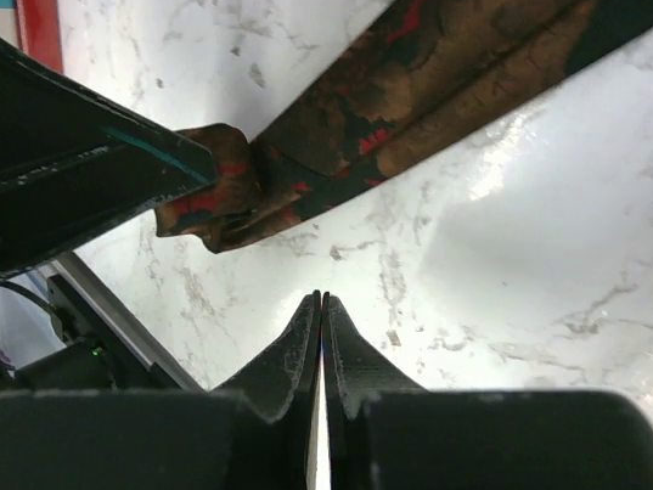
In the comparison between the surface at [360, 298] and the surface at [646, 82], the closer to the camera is the surface at [646, 82].
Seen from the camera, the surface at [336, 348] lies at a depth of 99 millimeters.
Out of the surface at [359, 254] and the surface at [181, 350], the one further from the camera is the surface at [181, 350].
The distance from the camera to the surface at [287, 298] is 236 millimeters.
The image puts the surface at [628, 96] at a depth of 121 millimeters.
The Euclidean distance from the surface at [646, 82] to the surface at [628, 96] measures 5 millimeters.
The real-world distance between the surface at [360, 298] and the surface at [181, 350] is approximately 175 millimeters.
